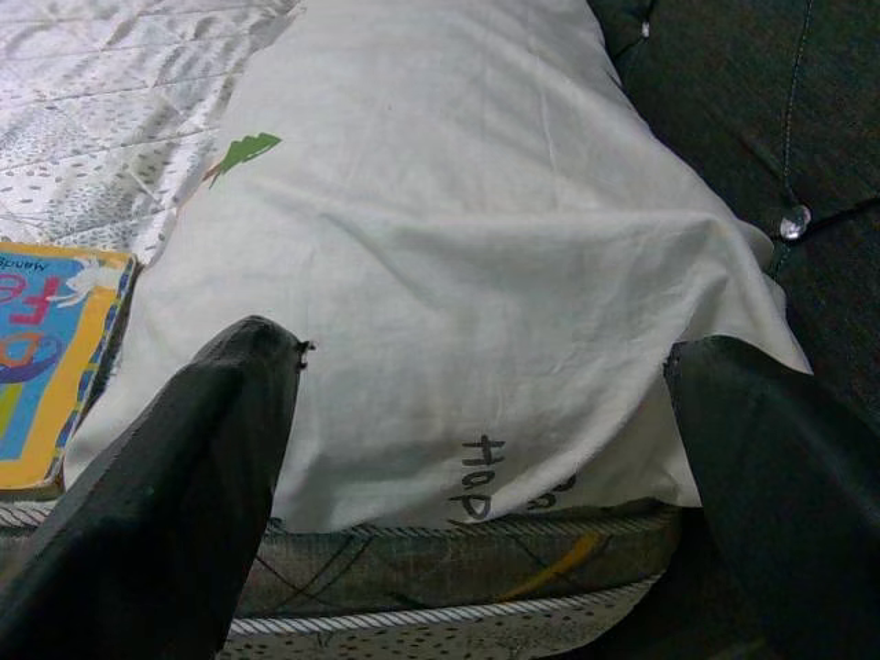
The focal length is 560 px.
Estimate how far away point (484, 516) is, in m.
0.279
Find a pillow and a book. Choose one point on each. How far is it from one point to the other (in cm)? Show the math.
Pillow: at (447, 202), depth ≈ 25.7 cm
Book: at (62, 294), depth ≈ 39.0 cm
Difference in the image plane ≈ 26.9 cm
Depth difference = 39.0 − 25.7 = 13.3 cm
Distance = √(difference in the image plane² + depth difference²) = √(26.9² + 13.3²) = 30.0 cm
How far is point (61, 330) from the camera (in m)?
0.369
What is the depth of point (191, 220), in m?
0.298
